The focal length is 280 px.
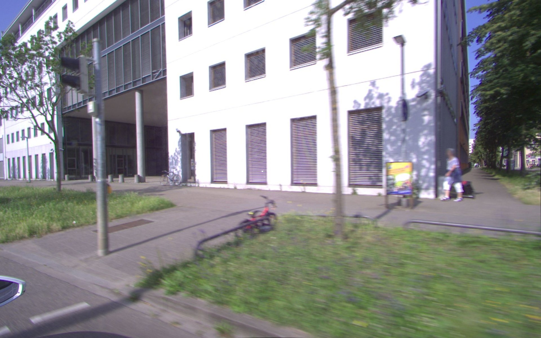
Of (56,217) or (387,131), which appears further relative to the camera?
(387,131)

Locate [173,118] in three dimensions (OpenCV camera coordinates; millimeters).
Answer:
(-6244, -3470, 17780)

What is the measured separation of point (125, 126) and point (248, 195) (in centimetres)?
3153

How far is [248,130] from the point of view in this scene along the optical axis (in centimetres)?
1427

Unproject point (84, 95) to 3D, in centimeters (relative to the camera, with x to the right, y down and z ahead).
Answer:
(-311, -126, 462)

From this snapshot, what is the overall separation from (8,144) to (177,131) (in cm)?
4398

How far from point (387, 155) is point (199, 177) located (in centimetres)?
1058

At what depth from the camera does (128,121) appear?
121 ft

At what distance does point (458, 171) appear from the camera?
857 cm

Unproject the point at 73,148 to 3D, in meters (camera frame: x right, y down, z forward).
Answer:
(-27.72, -3.41, 38.95)

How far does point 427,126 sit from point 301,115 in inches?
195

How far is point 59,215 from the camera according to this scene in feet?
24.0

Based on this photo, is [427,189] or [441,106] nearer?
[427,189]

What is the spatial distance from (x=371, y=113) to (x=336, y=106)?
6861 mm

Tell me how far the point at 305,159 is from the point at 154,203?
6726mm

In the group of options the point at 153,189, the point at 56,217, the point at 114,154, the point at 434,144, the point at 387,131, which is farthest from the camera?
the point at 114,154

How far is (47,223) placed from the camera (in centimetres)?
654

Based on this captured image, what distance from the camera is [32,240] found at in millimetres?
6044

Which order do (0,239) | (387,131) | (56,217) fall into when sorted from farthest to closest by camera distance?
(387,131) > (56,217) > (0,239)

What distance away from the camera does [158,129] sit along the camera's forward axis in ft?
133

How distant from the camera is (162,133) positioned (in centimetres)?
4106

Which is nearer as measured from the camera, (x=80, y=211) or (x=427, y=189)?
(x=80, y=211)

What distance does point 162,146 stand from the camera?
134 feet
